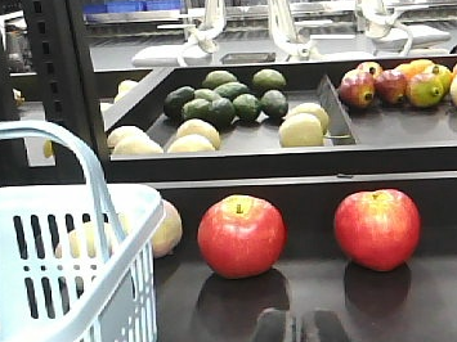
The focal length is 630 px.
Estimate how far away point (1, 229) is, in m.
0.593
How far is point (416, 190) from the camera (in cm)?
80.0
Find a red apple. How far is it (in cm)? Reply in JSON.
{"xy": [375, 221], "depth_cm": 68.4}
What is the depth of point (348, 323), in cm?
62.6
